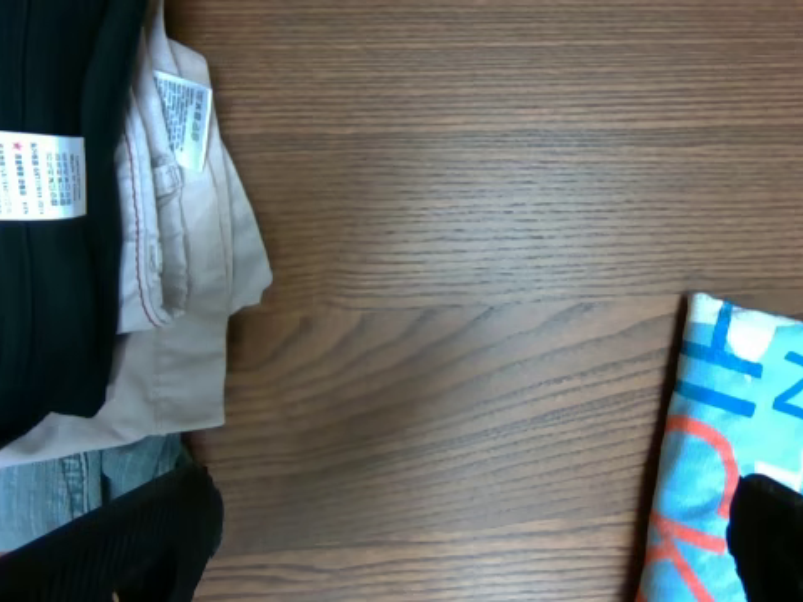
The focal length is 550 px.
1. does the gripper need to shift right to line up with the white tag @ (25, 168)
no
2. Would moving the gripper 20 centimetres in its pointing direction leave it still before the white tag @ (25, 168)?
no
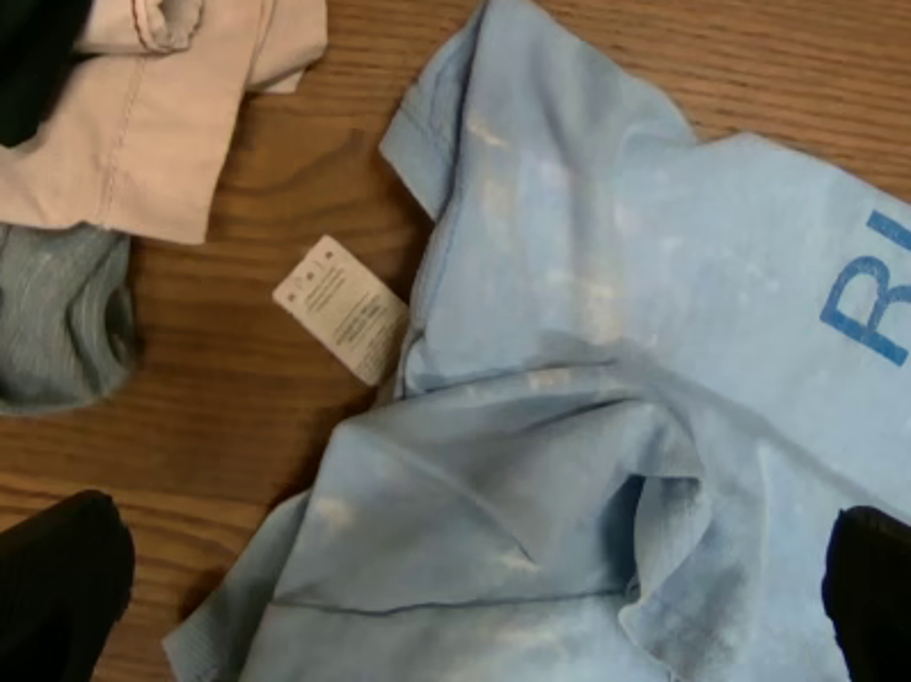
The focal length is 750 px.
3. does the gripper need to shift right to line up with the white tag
no
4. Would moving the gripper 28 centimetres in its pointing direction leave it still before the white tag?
no
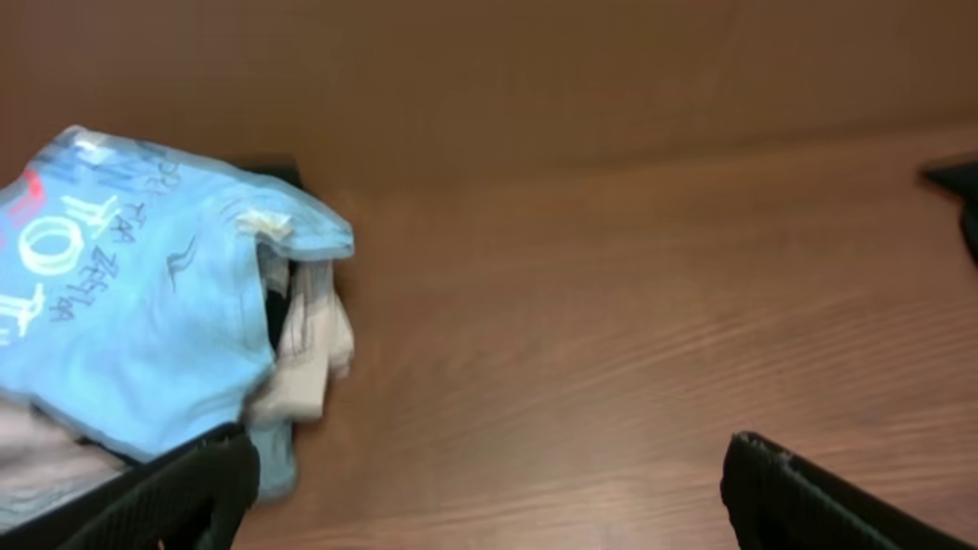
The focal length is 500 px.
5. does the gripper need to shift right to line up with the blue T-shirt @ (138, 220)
no
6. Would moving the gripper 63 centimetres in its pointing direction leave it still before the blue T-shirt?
no
